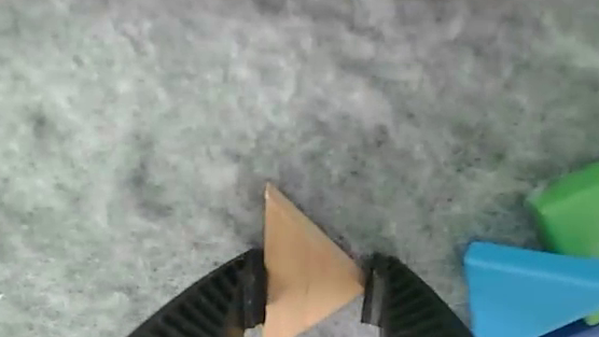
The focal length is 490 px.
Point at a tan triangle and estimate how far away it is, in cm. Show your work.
Position in the image: (314, 279)
Opposite edges: (267, 269), (360, 271)
Span in the image = sqrt((360 - 267)^2 + (271 - 269)^2) = 93 px
Actual span: about 2.2 cm
Distance = focal length * actual span / span in the image = 490 * 2.2 / 93 = 11.6 cm
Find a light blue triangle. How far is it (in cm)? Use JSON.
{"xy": [527, 293], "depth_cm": 10.9}
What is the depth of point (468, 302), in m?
0.124
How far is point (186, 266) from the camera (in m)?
0.123
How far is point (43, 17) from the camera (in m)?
0.096
